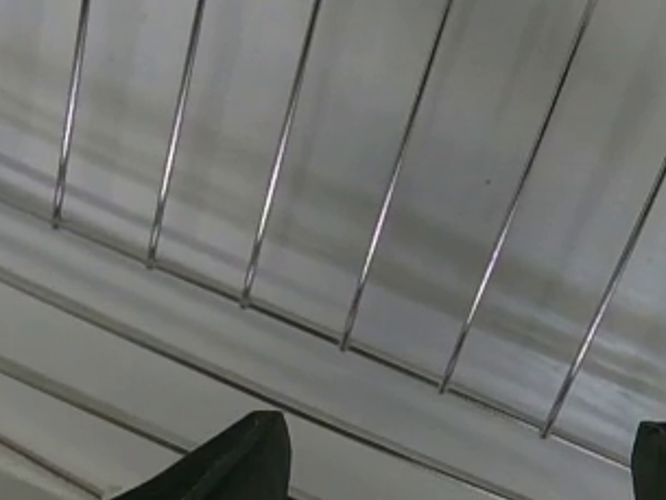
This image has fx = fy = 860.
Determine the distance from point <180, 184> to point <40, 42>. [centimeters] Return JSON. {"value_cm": 5.7}
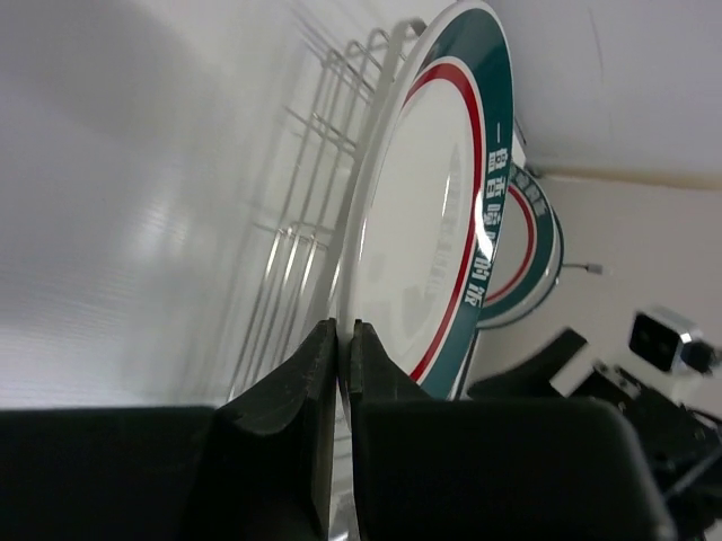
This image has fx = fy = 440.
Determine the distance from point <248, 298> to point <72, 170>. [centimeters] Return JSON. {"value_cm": 17.9}
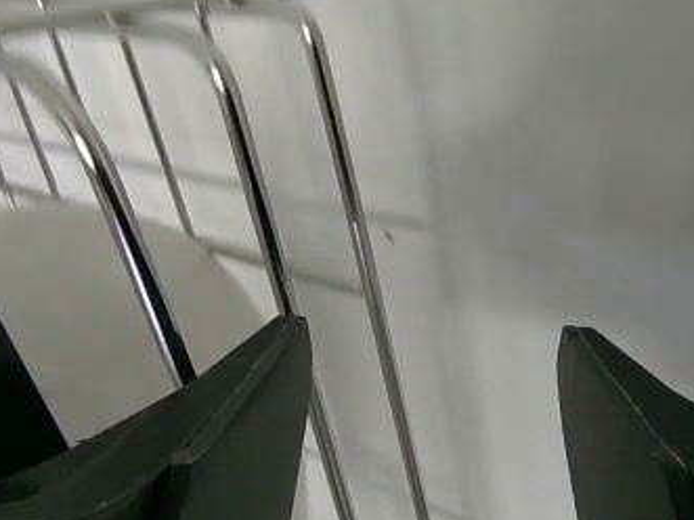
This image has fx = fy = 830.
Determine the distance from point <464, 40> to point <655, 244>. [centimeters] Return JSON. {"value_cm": 5.4}
